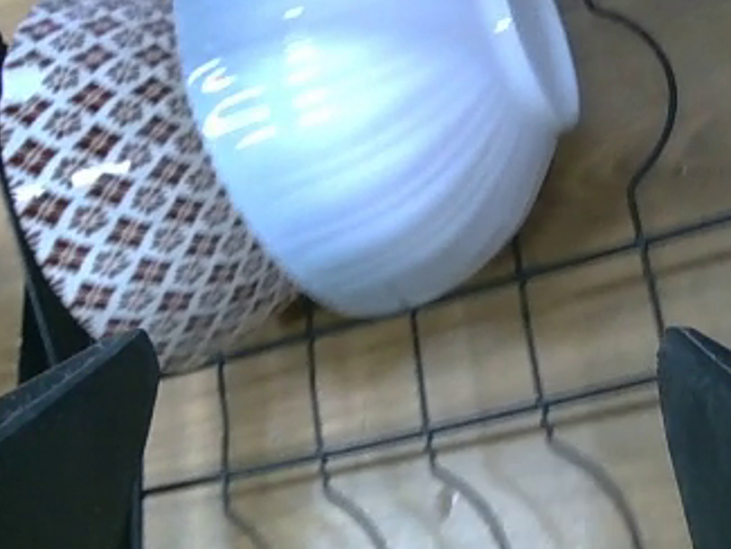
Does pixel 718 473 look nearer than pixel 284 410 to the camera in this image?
Yes

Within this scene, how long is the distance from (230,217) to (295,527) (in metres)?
0.116

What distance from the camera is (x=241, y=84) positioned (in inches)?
7.38

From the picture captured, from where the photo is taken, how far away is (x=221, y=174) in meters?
0.195

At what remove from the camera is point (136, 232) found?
221mm

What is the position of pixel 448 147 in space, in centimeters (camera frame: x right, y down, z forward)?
(1.8, -2.8, 19.2)

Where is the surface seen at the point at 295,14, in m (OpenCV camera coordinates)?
(-0.015, -0.055, 0.185)

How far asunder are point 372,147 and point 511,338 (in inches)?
4.13

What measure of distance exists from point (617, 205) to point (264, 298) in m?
0.109

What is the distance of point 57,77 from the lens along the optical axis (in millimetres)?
222

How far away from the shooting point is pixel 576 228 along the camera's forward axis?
0.883ft

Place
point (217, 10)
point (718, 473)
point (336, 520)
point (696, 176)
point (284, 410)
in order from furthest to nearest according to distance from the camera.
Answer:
1. point (284, 410)
2. point (336, 520)
3. point (696, 176)
4. point (217, 10)
5. point (718, 473)

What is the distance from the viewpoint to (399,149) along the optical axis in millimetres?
189

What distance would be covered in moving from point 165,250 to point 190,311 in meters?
0.021

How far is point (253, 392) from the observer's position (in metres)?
0.313

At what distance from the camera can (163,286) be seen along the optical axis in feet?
0.754

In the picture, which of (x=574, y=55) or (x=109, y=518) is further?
(x=574, y=55)

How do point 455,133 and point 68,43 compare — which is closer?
point 455,133

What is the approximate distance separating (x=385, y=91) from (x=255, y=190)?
0.036 metres

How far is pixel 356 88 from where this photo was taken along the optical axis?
0.608 feet

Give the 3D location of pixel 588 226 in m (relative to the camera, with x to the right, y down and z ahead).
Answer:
(0.069, -0.015, 0.267)

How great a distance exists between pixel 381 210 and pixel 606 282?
0.317 feet

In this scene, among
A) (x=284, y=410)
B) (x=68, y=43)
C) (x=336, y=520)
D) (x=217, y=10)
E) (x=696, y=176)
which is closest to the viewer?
(x=217, y=10)
